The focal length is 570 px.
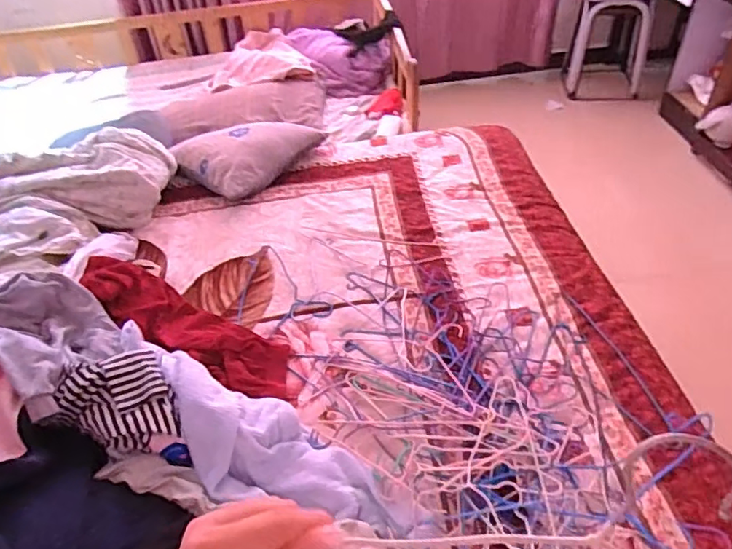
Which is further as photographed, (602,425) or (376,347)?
(376,347)

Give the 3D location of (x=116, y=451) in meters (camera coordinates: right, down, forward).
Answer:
(-0.456, 0.324, 1.023)

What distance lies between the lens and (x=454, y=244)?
154.8 centimetres

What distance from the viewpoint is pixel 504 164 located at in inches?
71.56

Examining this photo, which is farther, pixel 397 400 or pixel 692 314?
pixel 692 314

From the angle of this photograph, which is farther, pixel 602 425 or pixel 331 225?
pixel 331 225

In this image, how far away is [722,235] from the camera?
2.179m

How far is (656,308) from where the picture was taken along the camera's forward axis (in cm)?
208.5

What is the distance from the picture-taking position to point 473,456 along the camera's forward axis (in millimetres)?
1038

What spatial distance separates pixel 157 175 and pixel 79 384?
2.615ft

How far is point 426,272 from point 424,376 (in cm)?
32.9

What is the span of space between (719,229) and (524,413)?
1538 mm

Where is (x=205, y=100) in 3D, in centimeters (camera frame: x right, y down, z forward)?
(-60.8, -65.8, 213.9)

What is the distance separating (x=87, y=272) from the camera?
1374mm

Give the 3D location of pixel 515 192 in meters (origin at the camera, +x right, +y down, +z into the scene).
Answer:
(0.439, -0.242, 1.715)

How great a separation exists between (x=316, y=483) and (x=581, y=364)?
0.623 metres

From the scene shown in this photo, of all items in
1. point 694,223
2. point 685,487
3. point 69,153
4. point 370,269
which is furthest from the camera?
point 694,223

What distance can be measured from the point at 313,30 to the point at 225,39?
0.454 meters

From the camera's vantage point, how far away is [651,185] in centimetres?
242.7

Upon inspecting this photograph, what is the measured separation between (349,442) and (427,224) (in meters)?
0.718

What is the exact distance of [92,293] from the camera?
1267 millimetres

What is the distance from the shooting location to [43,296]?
4.021ft

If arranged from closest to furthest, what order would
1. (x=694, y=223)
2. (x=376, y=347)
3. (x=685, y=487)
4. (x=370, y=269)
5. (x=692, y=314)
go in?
(x=685, y=487)
(x=376, y=347)
(x=370, y=269)
(x=692, y=314)
(x=694, y=223)
